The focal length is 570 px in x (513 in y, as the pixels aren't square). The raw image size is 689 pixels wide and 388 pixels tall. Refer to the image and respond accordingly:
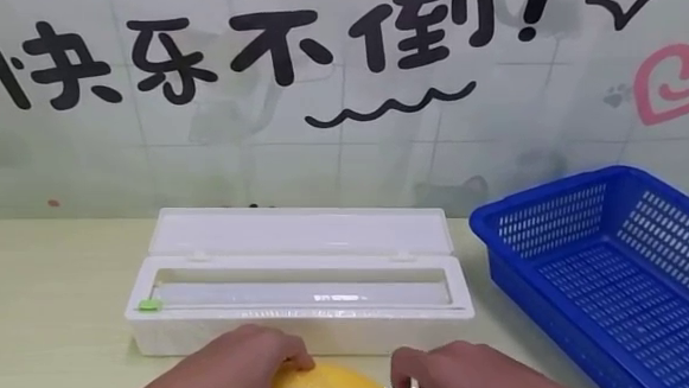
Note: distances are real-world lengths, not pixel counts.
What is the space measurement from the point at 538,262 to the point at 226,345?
0.435 meters

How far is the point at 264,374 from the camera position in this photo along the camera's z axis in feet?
1.475

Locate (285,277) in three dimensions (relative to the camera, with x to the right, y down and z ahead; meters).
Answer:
(-0.064, 0.098, 0.613)

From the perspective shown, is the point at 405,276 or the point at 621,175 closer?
the point at 405,276

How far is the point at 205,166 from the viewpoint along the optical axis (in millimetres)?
716

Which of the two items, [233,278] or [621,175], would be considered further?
[621,175]

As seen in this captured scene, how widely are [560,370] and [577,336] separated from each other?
2.18 inches

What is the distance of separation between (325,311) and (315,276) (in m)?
0.052

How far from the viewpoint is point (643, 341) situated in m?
0.638

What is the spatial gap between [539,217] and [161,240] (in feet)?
1.467

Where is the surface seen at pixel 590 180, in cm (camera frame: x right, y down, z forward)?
(30.0, -2.0, 70.8)

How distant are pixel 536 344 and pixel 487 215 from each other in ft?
0.519

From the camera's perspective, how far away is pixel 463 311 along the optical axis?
1.907 feet

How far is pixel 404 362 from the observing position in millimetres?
439

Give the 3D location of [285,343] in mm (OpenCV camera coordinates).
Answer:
(-51, 137, 483)

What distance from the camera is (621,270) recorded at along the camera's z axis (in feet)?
2.397

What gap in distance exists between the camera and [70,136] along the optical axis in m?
0.667

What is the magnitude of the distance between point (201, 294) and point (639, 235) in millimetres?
541

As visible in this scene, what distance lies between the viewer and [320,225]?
25.73 inches

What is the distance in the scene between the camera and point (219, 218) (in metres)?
0.654
